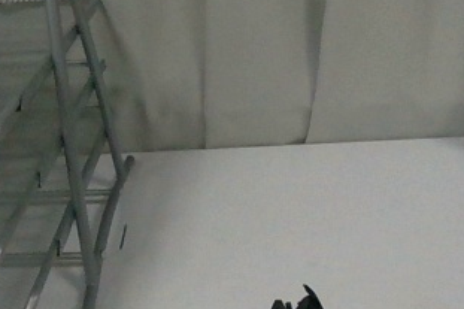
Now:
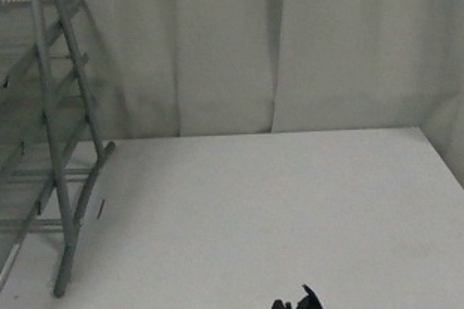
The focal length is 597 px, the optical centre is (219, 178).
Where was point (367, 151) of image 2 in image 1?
[416, 165]
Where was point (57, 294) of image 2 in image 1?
out of view
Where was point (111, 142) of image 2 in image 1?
[130, 155]
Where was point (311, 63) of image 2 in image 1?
[353, 67]
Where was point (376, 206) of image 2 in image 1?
[434, 232]
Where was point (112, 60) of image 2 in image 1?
[132, 66]
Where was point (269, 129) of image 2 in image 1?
[304, 139]
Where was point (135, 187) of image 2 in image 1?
[160, 209]
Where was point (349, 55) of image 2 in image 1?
[397, 59]
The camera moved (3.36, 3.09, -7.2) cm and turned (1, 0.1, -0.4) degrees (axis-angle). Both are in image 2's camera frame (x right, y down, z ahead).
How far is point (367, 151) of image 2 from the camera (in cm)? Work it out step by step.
Match in image 1: (416, 165)
Lens distortion: small
With the camera's turn undone = (416, 165) rotated by (-1, -0.1, 0.4) degrees = (415, 177)
Shift in x = 415 - 367 = 48 px
Pixels from centre = 415 - 219 = 196 px
Depth = (focal length × move right - pixels from centre × move ahead) / shift = (597 × 3.36 - 196 × (-7.2)) / 48 = (2005.92 - (-1411.2)) / 48 = 3417.12 / 48 = 71.2 cm
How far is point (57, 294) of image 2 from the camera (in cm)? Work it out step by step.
Match in image 1: out of view, so can't triangulate
Depth by eye ≈ 50.3 cm
